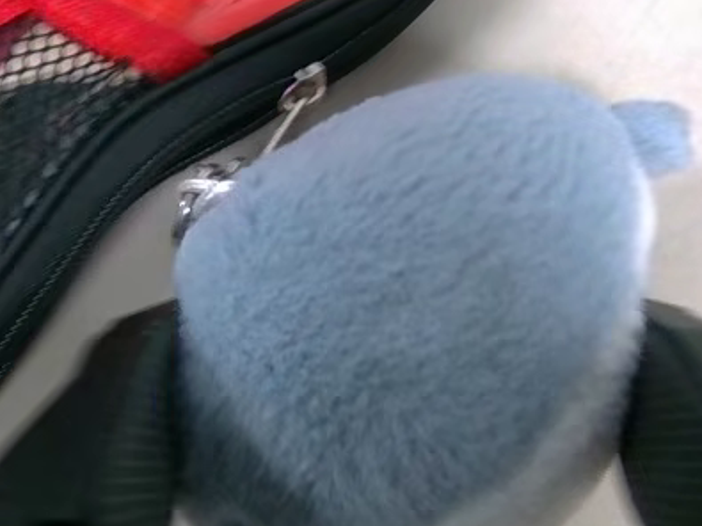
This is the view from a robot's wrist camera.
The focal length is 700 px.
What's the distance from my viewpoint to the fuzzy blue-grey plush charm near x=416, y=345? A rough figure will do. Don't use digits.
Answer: three inches
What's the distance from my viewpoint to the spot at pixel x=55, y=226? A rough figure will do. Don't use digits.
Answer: five inches
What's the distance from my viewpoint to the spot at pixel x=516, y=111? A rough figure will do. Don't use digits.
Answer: three inches
